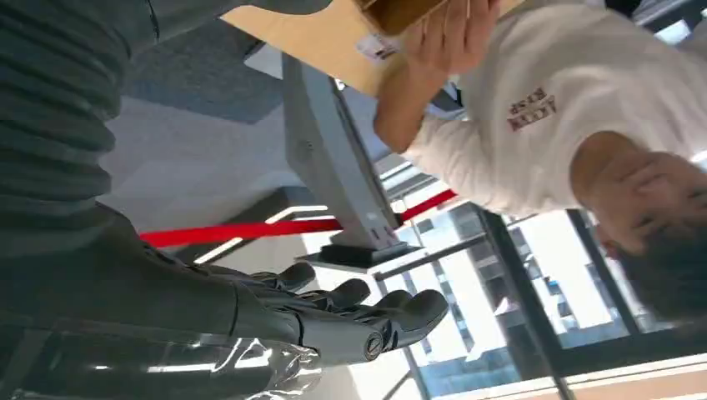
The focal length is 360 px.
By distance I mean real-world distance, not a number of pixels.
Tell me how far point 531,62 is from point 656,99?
0.762 ft

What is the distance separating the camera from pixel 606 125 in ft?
2.199

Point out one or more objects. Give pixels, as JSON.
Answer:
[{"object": "card", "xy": [377, 47]}]

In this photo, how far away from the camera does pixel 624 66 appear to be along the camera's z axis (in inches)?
26.53

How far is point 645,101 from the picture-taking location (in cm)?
66.5

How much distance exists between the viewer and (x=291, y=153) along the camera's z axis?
142.9 cm

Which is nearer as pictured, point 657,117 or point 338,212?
point 657,117

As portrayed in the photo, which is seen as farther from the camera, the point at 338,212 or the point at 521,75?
the point at 338,212

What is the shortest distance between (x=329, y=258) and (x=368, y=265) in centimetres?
15.6

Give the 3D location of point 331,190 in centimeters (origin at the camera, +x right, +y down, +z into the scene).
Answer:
(-8.3, -4.5, 132.2)

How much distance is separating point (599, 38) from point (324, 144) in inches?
33.80

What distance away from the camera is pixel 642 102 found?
665 millimetres

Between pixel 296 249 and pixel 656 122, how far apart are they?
9.058ft

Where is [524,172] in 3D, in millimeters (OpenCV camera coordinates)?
(360, -65, 758)

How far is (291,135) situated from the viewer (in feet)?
4.661

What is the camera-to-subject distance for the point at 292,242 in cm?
317.3

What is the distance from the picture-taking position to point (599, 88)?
67.5 cm
